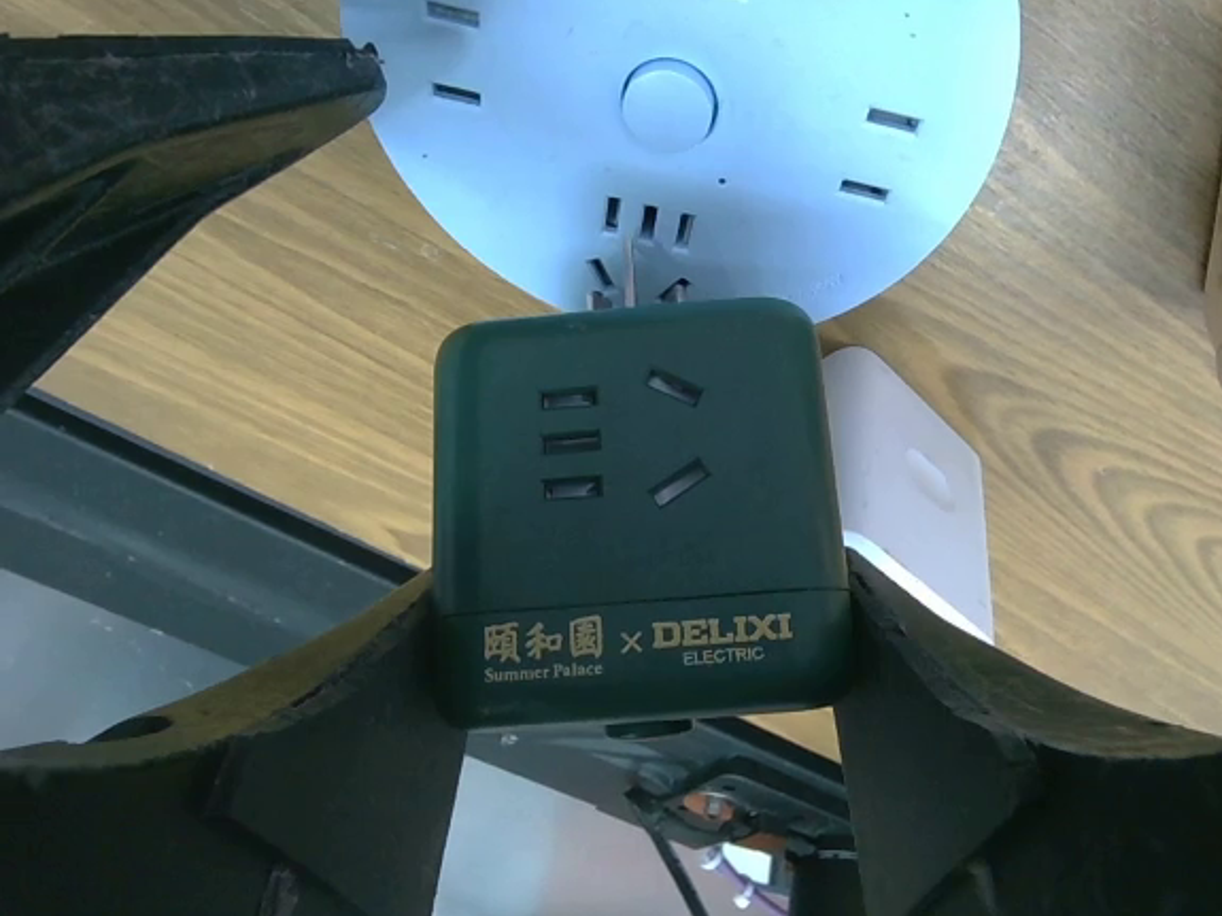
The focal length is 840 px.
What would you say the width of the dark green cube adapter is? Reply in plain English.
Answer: Somewhere near 5.4 cm.
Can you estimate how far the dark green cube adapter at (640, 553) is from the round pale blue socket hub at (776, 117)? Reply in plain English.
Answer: Straight line: 6.8 cm.
